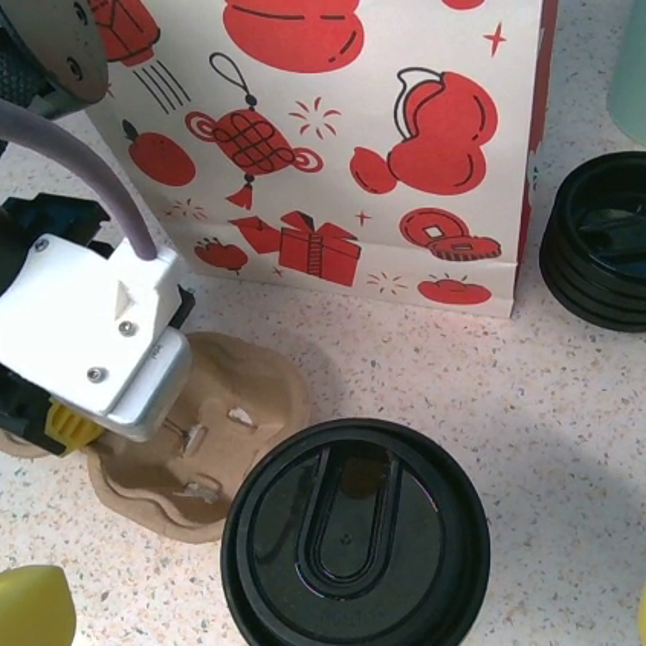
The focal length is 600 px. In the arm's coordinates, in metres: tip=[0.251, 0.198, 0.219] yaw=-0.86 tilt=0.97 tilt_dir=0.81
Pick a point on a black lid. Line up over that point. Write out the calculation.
Black lid: at (356, 553)
Where the gripper would land: (401, 643)
Offset right in the picture ≈ -0.013 m
Offset up in the picture ≈ 0.025 m
Picture right, in the arm's axes = (cos(yaw), sin(yaw)) = (cos(-0.86), sin(-0.86)) = (0.652, -0.758)
Picture up, in the arm's axes = (-sin(yaw), cos(yaw)) = (0.758, 0.652)
Move = offset right × picture right + offset up × picture up = -0.013 × (0.652, -0.758) + 0.025 × (0.758, 0.652) = (0.010, 0.026) m
Target = tip + move = (0.251, 0.198) + (0.010, 0.026) = (0.261, 0.224) m
Length of the move = √(0.010² + 0.026²) = 0.028 m
Already lined up (within 0.02 m)? 0.028 ≥ 0.02, so no
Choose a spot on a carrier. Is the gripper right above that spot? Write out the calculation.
Carrier: at (214, 443)
Where the gripper would land: (401, 643)
Offset right in the picture ≈ -0.110 m
Offset up in the picture ≈ 0.114 m
Picture right, in the arm's axes = (cos(yaw), sin(yaw)) = (cos(-0.86), sin(-0.86)) = (0.652, -0.758)
Picture up, in the arm's axes = (-sin(yaw), cos(yaw)) = (0.758, 0.652)
Move = offset right × picture right + offset up × picture up = -0.110 × (0.652, -0.758) + 0.114 × (0.758, 0.652) = (0.015, 0.158) m
Target = tip + move = (0.251, 0.198) + (0.015, 0.158) = (0.266, 0.356) m
Length of the move = √(0.015² + 0.158²) = 0.159 m
Lined up (within 0.02 m)? 0.159 ≥ 0.02, so no
